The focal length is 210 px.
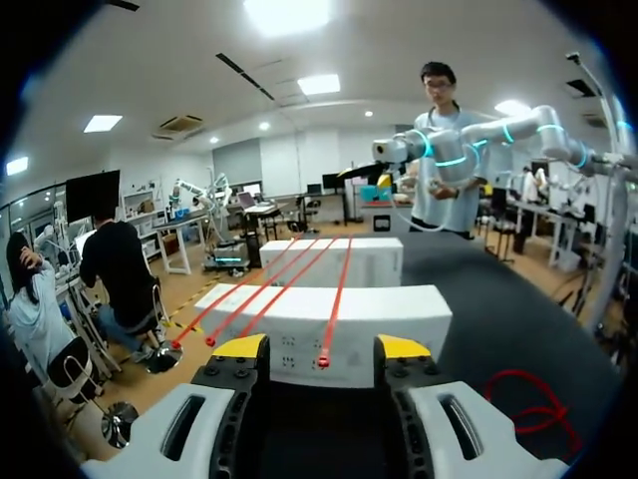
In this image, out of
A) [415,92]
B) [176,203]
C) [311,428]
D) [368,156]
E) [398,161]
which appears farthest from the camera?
[368,156]

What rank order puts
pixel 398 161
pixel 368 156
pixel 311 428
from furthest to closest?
pixel 368 156
pixel 398 161
pixel 311 428

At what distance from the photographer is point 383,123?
434.4 centimetres

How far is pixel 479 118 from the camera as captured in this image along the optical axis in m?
2.88

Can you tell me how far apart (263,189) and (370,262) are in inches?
202.99

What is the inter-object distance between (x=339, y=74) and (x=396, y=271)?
312.4 cm

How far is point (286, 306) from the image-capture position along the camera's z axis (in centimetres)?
20.7

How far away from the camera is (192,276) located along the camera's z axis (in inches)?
99.08

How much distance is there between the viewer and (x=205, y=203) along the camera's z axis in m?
2.46

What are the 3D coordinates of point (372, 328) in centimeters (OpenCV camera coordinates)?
(4.4, 7.5, 18.0)

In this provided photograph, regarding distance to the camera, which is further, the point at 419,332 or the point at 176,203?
the point at 176,203

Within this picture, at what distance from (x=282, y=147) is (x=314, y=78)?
254.5 centimetres

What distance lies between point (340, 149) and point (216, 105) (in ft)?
9.74

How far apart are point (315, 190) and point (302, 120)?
1.67 metres

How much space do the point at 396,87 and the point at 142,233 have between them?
5505 mm

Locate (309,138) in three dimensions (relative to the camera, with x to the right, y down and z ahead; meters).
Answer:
(-0.331, -2.528, 4.475)

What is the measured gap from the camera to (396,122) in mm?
4225

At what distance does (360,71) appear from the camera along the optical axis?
85.41 inches

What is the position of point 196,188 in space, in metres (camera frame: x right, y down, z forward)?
(-1.638, -0.755, 2.306)

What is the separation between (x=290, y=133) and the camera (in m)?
4.55

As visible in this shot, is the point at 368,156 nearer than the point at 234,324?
No

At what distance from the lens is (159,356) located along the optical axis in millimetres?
1012

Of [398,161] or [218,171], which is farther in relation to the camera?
[218,171]
